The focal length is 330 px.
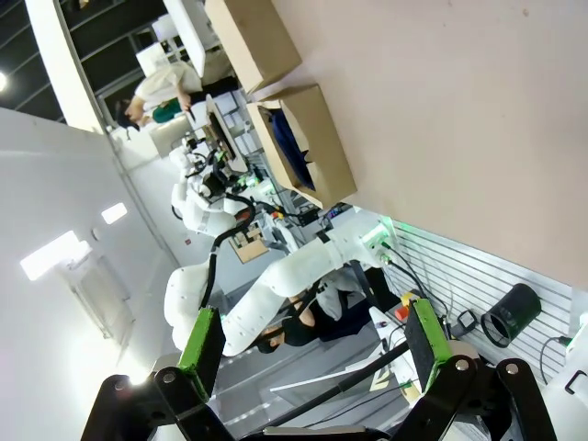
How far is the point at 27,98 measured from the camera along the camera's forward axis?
14.140 feet

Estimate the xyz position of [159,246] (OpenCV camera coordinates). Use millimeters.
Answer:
(-2529, 338, 5960)

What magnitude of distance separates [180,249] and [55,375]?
15.506 ft

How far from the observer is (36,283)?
6.420 feet

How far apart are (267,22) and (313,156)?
281 millimetres

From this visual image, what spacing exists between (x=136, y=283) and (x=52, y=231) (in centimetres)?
161.4

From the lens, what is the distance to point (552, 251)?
271mm

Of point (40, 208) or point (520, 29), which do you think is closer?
point (520, 29)

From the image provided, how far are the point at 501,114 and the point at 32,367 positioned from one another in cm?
243.3

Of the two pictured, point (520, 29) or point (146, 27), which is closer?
point (520, 29)

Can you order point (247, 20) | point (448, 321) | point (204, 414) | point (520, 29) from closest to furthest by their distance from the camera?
point (204, 414) → point (520, 29) → point (247, 20) → point (448, 321)

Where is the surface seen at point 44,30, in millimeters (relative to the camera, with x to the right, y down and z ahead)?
(-4716, -3736, 4236)

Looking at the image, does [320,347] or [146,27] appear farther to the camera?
[146,27]

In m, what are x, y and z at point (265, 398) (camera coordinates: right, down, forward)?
(-0.335, 2.004, 3.621)

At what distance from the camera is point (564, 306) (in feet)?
1.385

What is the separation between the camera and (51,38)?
4351 mm

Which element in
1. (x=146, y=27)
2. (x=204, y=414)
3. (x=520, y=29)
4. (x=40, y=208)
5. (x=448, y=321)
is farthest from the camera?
(x=146, y=27)

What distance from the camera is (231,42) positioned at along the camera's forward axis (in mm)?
628

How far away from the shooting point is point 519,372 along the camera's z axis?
0.079 metres

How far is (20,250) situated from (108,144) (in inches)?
161.93

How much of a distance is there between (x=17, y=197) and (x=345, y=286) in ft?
9.604

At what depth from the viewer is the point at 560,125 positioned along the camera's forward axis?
0.202 m

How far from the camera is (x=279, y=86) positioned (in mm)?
785
